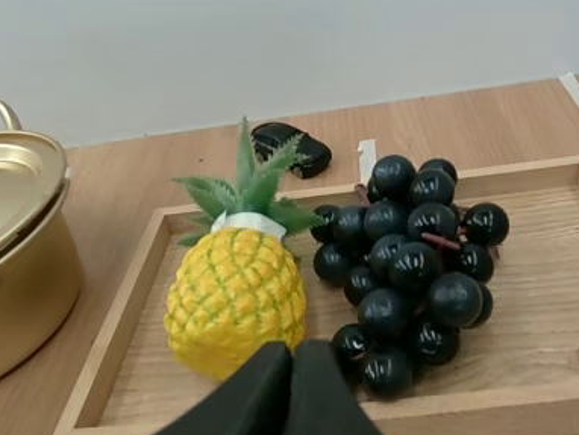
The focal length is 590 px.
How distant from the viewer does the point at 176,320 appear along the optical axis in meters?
0.24

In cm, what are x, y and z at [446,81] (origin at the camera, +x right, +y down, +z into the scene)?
(12.6, -11.0, 46.1)

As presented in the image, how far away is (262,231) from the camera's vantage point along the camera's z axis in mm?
278

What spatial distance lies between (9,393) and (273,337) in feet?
0.51

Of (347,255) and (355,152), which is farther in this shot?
(355,152)

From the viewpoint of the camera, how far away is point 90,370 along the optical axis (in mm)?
274

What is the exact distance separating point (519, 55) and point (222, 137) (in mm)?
246

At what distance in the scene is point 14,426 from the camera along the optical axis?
0.951 ft

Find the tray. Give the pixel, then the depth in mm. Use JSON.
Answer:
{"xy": [479, 411], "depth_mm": 212}

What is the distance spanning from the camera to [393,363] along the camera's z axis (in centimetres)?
21.6

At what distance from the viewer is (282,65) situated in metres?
0.47

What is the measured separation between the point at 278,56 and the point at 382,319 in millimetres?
297

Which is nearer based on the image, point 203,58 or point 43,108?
point 203,58

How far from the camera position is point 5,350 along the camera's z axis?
0.31 meters

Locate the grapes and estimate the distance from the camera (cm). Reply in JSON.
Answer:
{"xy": [408, 269], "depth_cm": 22.4}

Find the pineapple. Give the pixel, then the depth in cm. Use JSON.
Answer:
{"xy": [235, 300], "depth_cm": 23.1}

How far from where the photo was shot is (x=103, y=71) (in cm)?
48.4

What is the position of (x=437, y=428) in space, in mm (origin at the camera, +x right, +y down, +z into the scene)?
(56, 80, 218)

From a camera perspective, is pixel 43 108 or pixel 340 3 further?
pixel 43 108

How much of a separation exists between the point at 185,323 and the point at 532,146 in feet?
0.87
